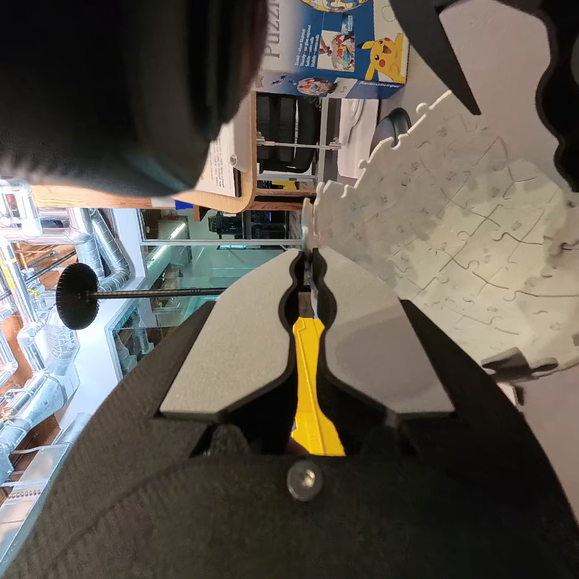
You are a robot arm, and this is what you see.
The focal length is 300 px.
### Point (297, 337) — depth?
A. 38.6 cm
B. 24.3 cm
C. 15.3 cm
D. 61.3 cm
A

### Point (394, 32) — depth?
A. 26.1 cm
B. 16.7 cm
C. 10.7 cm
A

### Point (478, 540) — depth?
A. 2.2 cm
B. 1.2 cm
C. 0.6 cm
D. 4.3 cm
D

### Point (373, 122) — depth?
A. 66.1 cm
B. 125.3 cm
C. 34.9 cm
C

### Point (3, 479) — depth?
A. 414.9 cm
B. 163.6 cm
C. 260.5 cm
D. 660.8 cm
C

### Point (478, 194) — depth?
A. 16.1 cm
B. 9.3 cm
A

